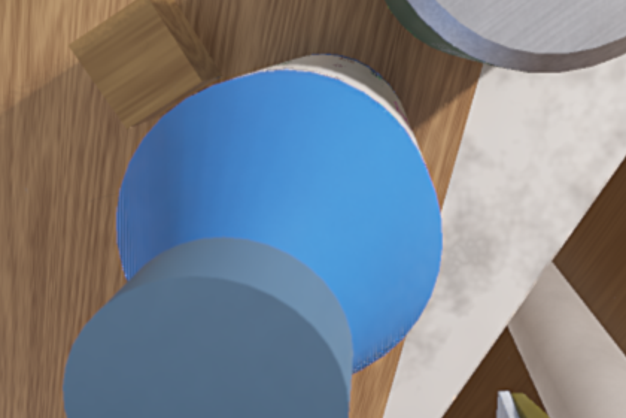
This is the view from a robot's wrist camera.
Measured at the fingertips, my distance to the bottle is 89 millimetres.
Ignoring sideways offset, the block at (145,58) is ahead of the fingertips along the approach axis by 85 millimetres.
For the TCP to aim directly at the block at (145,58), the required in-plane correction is 62 millimetres left and 77 millimetres up.
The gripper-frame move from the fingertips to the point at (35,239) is 124 millimetres left, 8 millimetres up and 117 millimetres forward.
